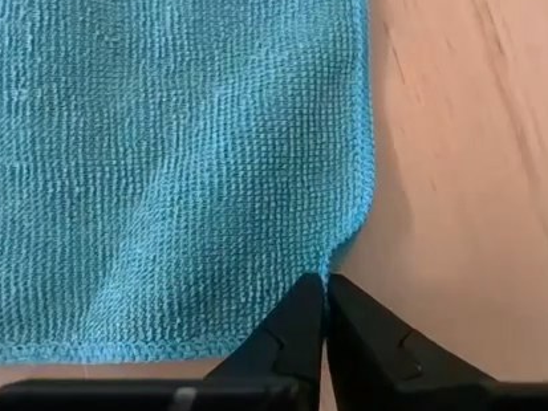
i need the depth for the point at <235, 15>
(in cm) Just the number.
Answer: 12.2
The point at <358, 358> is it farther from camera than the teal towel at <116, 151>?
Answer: Nope
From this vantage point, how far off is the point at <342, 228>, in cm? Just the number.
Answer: 11.5
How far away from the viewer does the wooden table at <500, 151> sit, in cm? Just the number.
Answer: 12.7
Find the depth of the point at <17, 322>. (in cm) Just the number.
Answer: 10.8
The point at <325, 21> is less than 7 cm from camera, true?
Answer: Nope
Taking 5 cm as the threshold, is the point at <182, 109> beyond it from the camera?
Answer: Yep
